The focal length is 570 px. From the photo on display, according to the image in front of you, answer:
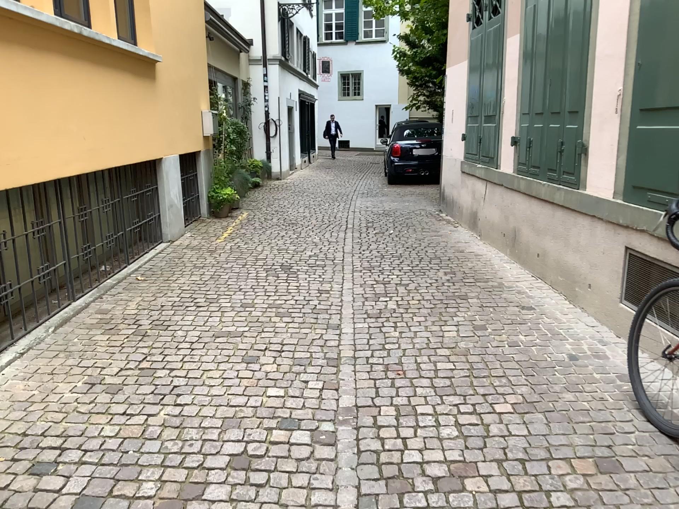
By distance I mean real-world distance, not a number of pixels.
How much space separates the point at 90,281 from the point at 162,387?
2.03m

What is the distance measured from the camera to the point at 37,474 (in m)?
2.31

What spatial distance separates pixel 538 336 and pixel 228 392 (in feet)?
6.64

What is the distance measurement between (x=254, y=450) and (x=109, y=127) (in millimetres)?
3570

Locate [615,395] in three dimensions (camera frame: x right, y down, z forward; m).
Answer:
(1.44, 0.72, 2.90)

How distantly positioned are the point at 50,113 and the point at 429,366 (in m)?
3.02

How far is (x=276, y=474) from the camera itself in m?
2.35

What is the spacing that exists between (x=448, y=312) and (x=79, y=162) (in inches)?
120

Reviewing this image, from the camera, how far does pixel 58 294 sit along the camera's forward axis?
172 inches

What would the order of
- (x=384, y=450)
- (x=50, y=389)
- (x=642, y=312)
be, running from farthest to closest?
(x=50, y=389)
(x=642, y=312)
(x=384, y=450)

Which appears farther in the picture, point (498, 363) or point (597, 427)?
point (498, 363)

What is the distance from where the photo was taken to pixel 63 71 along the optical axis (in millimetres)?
4102

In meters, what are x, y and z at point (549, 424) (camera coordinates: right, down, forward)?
(1.02, 0.80, 2.67)

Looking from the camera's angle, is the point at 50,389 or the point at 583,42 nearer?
the point at 50,389

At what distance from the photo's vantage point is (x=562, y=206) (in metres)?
4.52

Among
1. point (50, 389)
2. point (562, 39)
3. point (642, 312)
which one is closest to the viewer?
point (642, 312)

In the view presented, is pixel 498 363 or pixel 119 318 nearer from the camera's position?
pixel 498 363

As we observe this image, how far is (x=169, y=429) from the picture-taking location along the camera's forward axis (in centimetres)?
268

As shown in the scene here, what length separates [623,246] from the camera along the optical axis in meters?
3.58

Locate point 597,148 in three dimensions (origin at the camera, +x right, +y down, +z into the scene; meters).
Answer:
(1.83, -0.74, 3.94)

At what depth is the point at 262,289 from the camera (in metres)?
4.91

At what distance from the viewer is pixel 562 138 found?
177 inches

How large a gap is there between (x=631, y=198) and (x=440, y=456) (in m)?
2.13
